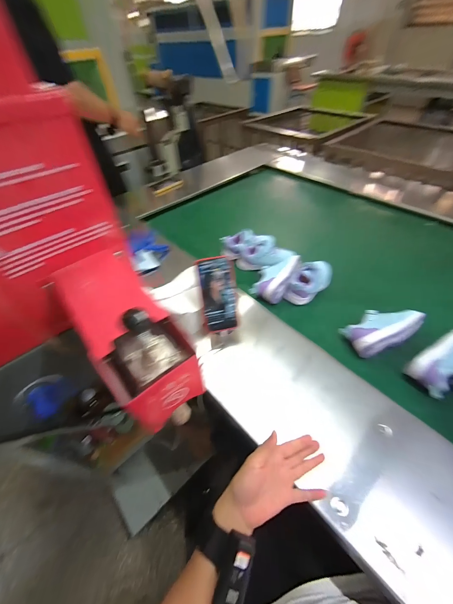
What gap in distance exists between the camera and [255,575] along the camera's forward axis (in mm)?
405

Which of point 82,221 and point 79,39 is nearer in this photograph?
point 82,221

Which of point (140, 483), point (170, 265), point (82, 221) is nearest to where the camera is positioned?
point (82, 221)

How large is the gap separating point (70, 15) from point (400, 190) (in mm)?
1947

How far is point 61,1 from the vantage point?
47.87 inches

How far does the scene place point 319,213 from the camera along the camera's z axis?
3.756ft

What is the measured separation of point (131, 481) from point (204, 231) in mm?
983

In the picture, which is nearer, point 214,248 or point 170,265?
point 170,265

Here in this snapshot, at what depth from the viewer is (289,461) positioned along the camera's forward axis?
1.222ft

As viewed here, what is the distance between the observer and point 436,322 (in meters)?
0.978

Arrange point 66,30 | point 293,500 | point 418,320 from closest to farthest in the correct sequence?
point 293,500, point 418,320, point 66,30

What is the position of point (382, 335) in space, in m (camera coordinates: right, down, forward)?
(0.331, 0.071, 0.507)

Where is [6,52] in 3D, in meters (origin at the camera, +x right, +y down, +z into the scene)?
(-0.172, -0.195, 0.187)

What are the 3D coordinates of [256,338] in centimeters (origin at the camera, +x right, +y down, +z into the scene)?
(6.7, 8.3, 54.4)

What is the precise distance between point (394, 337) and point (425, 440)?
0.194 meters

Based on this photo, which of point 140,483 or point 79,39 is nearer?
point 140,483

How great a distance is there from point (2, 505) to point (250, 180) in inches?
65.62

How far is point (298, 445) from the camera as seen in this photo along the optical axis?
1.254ft

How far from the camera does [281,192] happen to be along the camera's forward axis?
114.6 centimetres

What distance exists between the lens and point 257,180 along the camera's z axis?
3.675ft

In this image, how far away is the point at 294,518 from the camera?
17.03 inches

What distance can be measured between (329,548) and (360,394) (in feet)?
0.827

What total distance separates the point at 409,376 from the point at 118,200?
53.99 inches
